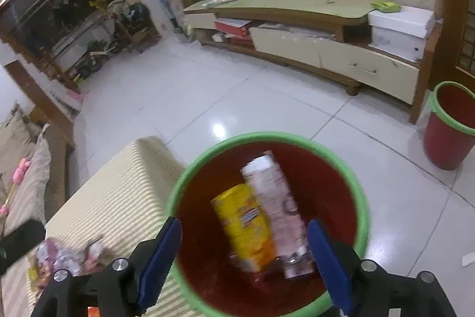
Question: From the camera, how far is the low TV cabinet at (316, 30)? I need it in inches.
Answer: about 33.2 in

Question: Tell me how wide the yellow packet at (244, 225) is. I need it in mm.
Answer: about 66 mm

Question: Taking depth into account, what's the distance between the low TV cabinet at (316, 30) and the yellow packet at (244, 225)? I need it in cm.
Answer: about 93.9 cm

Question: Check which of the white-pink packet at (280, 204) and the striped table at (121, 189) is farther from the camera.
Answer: the striped table

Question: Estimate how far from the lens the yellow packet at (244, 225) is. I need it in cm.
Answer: about 31.8 cm

